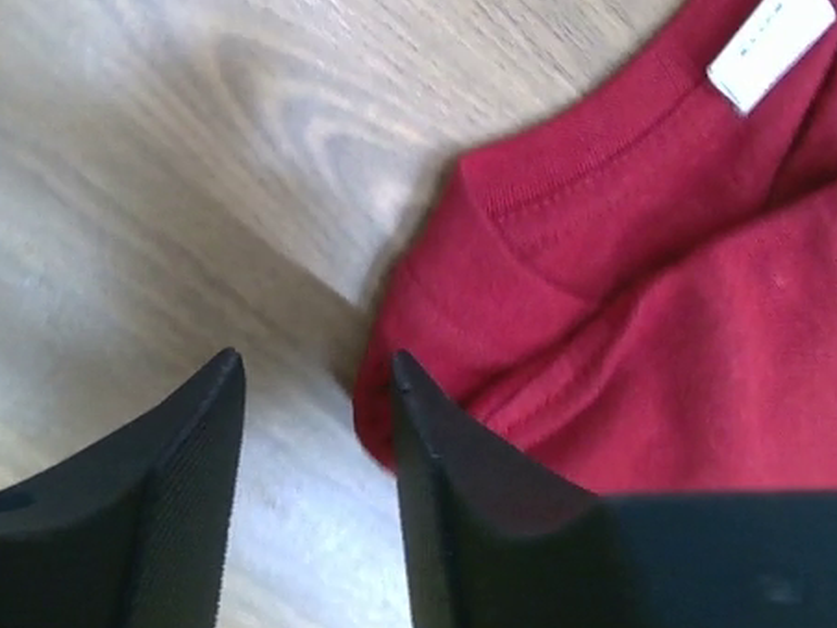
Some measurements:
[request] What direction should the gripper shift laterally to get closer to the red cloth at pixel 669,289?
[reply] right
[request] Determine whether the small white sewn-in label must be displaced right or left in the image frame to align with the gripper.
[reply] left
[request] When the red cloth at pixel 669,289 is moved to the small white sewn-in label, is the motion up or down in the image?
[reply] up
